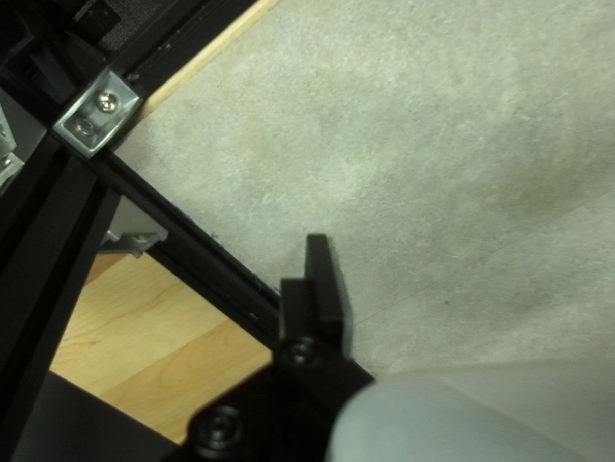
(1) As seen in the photo, which lies farther from the camera: the black frame rail at (210, 257) or pixel (320, 287)?
Solution: black frame rail at (210, 257)
(2) Estimate how far from the lens pixel (530, 252) is. I need it in m. Round it.
Solution: 0.30
(3) Need to know the nearer one: pixel (534, 396) or pixel (479, 186).
Solution: pixel (534, 396)
